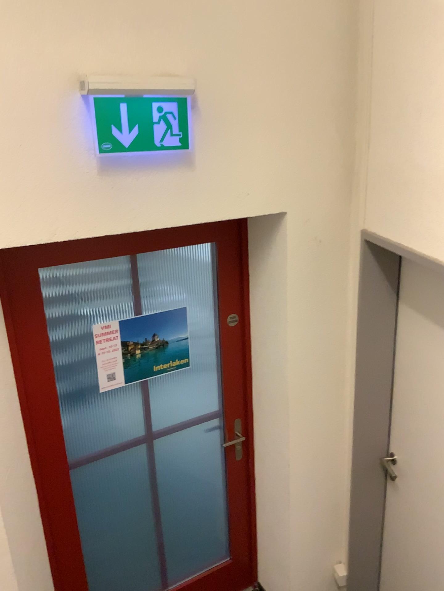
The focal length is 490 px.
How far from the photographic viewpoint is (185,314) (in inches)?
90.1

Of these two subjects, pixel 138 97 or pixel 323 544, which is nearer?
pixel 138 97

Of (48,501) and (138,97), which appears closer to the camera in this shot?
(138,97)

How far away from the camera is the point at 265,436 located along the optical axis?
2367mm

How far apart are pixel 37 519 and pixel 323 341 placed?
1360mm

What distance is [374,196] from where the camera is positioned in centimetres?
182

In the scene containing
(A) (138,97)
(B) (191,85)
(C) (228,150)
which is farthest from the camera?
(C) (228,150)

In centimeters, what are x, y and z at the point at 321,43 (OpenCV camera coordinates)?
(36, -89, 179)

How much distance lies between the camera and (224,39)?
5.27 ft

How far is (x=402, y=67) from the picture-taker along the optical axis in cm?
155

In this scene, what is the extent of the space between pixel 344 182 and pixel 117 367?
119cm

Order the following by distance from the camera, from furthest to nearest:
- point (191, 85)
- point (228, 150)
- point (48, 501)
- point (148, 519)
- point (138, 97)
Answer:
point (148, 519)
point (48, 501)
point (228, 150)
point (191, 85)
point (138, 97)

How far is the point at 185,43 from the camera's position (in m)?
1.53

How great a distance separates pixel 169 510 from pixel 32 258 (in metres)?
1.43

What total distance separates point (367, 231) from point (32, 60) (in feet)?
4.15

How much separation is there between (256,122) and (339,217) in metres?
0.54

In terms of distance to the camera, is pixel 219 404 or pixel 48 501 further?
pixel 219 404

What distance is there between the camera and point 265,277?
211cm

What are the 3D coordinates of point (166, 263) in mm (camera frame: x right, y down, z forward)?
(-349, -165, 3160)

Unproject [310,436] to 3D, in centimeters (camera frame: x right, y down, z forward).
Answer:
(40, 66, 222)

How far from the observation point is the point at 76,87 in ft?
4.57

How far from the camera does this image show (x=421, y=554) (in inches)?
75.6

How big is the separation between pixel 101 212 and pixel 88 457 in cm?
112
